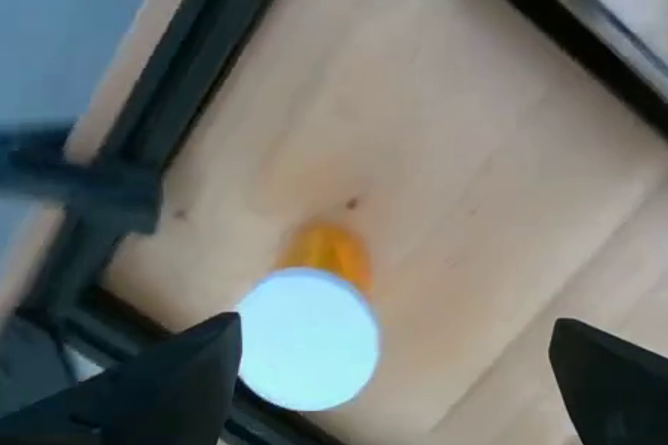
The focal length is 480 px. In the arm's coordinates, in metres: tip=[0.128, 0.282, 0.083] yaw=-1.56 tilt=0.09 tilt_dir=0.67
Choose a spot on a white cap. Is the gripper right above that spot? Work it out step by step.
White cap: pixel (309, 323)
Spot straight below the gripper: (391, 239)
Gap right in the picture: about -0.024 m
Gap up in the picture: about -0.009 m
Picture right, in the arm's axes = (cos(yaw), sin(yaw)) = (cos(-1.56), sin(-1.56)) = (0.011, -1.000)
Picture up, in the arm's axes = (-sin(yaw), cos(yaw)) = (1.000, 0.011)
Move = gap right * picture right + gap up * picture up = -0.024 * (0.011, -1.000) + (-0.009) * (1.000, 0.011) = (-0.009, 0.024) m
Target = tip + move = (0.128, 0.282) + (-0.009, 0.024) = (0.119, 0.306) m
Length of the move = sqrt((-0.009)^2 + 0.024^2) = 0.026 m
Lined up (within 0.02 m)? 0.026 >= 0.02, so no
